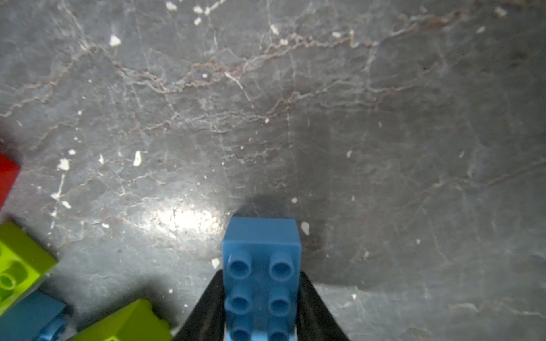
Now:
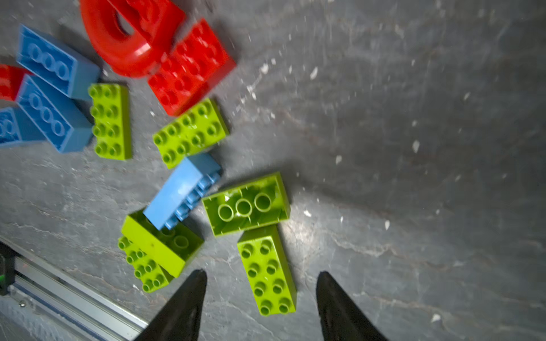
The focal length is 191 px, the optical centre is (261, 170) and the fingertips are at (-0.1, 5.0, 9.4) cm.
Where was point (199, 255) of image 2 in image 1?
out of view
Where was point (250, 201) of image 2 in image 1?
out of view
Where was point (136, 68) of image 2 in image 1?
out of view
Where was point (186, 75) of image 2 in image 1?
out of view
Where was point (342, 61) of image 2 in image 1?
[170, 135]
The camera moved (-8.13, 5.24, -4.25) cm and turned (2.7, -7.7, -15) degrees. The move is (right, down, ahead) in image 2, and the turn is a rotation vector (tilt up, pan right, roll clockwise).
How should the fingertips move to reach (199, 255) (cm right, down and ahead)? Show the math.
In image 1: out of view, so can't triangulate
Depth by eye ≈ 19.0 cm
Right of the camera ≈ -6.2 cm
Down from the camera ≈ 7.9 cm
From the fingertips = (right, down, depth) - fingertips = (-6.2, 7.9, 19.0) - (-0.1, 5.0, 9.4) = (-6.1, 2.9, 9.6) cm
Is that point where the fingertips would close? no
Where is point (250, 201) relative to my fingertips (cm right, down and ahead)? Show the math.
In image 1: out of view, so can't triangulate
Depth by eye ≈ 14.5 cm
Right of the camera ≈ -0.9 cm
Down from the camera ≈ 2.2 cm
From the fingertips = (right, down, depth) - fingertips = (-0.9, 2.2, 14.5) - (-0.1, 5.0, 9.4) = (-0.8, -2.8, 5.1) cm
Is that point where the fingertips would close? no
